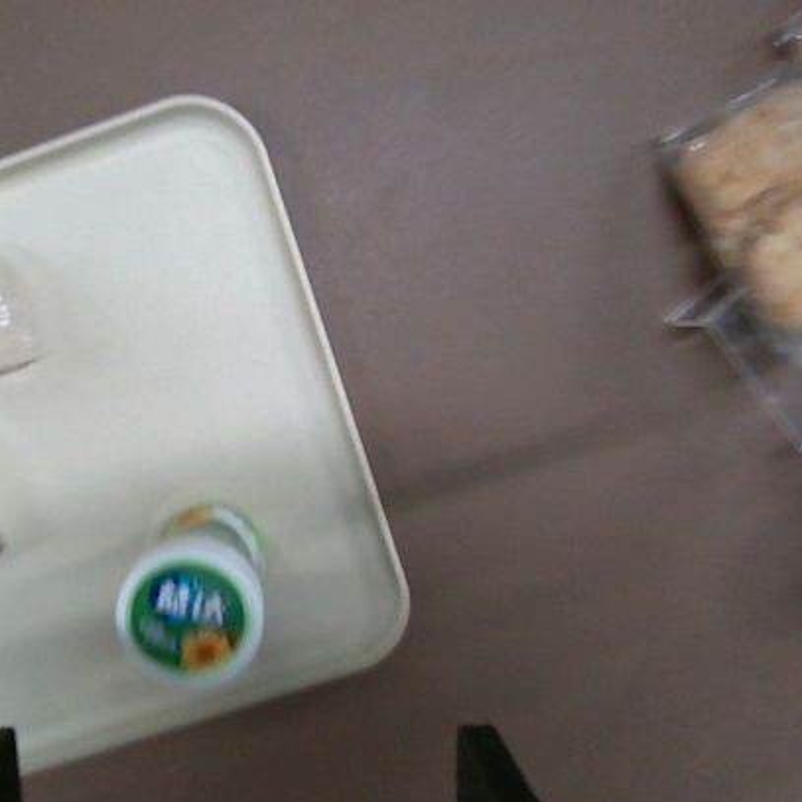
With the gripper as reference, the tray seen at (304, 503) sits to the right.
To reach the green gum seen at (190, 613), the hand has to go left.
In the pointing direction, the distance still to close between the jaws and the tray seen at (304, 503) is eight inches.
The image puts the green gum seen at (190, 613) at a depth of ten inches.
